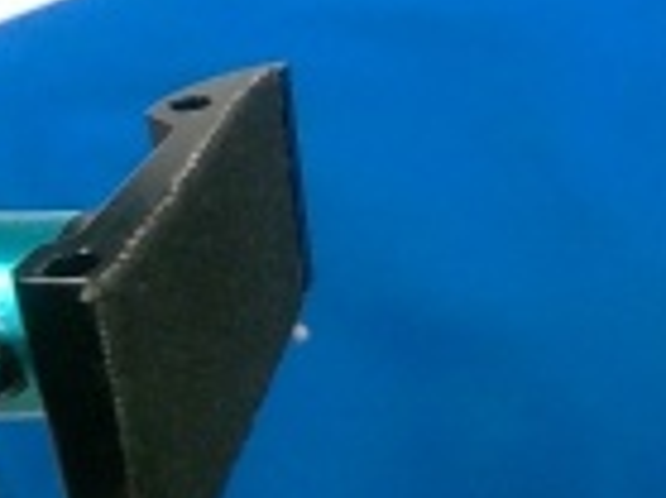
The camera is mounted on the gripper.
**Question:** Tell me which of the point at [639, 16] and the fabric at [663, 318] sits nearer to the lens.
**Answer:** The fabric at [663, 318].

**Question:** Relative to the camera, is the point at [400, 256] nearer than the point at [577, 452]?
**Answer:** No.

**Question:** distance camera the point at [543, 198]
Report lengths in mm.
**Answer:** Around 174 mm.

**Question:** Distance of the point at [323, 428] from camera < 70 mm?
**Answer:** No.

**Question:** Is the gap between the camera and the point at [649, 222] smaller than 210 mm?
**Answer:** Yes.

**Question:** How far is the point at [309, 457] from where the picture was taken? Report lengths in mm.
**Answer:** Around 159 mm.

